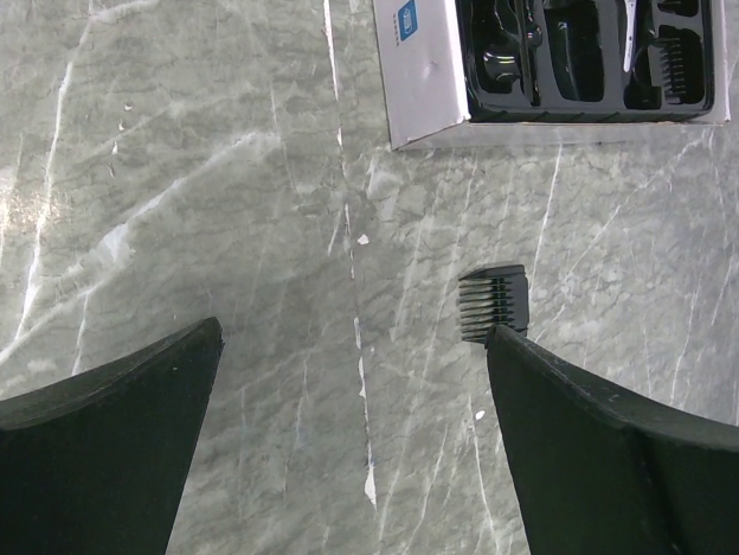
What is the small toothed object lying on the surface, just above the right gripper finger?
A clipper comb guard

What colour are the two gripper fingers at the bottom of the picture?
Black

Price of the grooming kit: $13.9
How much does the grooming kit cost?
$13.9

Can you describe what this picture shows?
Two dark gripper fingers reach over a grey marbled surface, with a loose clipper comb guard near the right finger and an open box with a black moulded tray of accessories at the top right.

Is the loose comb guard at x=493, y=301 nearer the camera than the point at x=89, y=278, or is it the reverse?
the point at x=89, y=278

